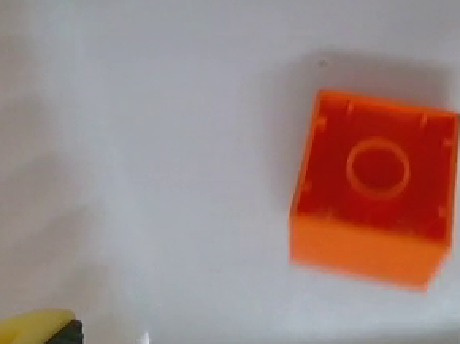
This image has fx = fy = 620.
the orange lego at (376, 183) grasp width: 3.2 cm.
